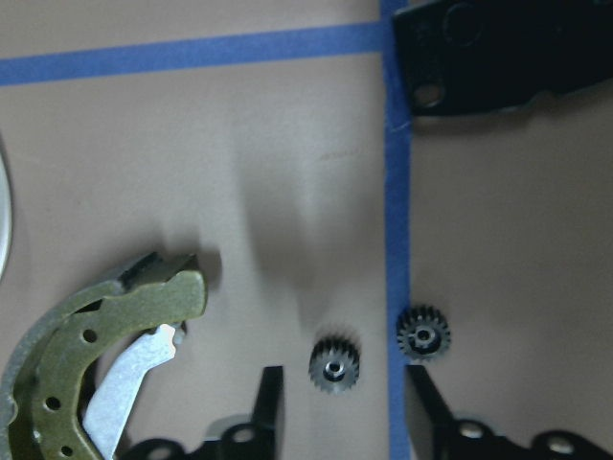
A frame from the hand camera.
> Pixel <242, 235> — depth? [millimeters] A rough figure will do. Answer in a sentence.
It's roughly 186 millimetres from the lens.
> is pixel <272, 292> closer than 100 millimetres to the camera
no
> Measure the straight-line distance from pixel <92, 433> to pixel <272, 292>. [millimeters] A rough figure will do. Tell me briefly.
~110 millimetres
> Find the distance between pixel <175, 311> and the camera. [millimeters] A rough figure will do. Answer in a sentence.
It's about 179 millimetres away.
